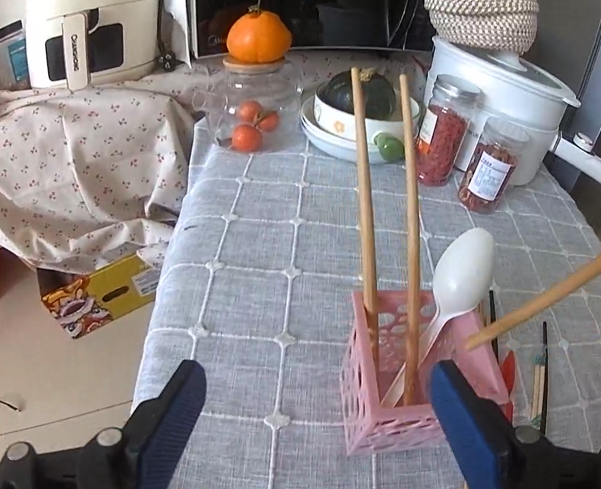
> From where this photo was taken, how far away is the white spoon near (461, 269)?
17.4 cm
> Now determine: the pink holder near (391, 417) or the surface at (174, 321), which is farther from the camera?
the surface at (174, 321)
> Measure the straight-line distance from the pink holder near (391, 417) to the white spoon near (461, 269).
8.6 cm
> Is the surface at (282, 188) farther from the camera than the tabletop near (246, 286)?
yes
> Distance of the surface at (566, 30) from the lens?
42.0 cm
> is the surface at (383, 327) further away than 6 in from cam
yes
